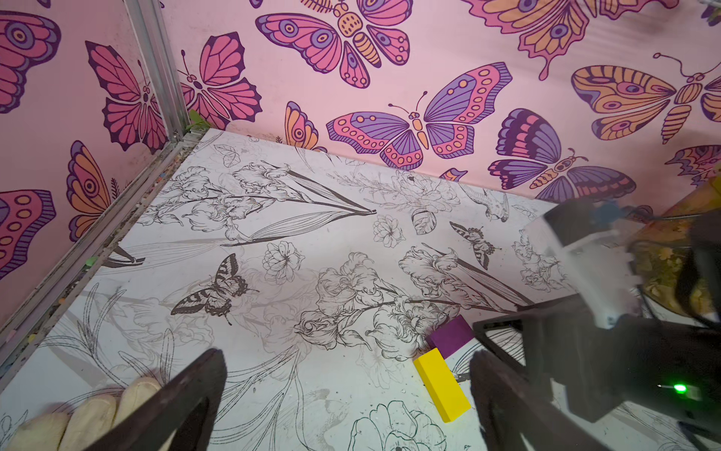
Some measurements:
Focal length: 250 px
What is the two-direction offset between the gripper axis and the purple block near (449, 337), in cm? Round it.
12 centimeters to the right and 17 centimeters down.
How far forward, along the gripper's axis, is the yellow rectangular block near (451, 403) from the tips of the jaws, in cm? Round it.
Around 9 centimeters.
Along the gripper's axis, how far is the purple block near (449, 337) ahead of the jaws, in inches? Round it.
Around 6 inches.
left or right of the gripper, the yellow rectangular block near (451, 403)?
Right.
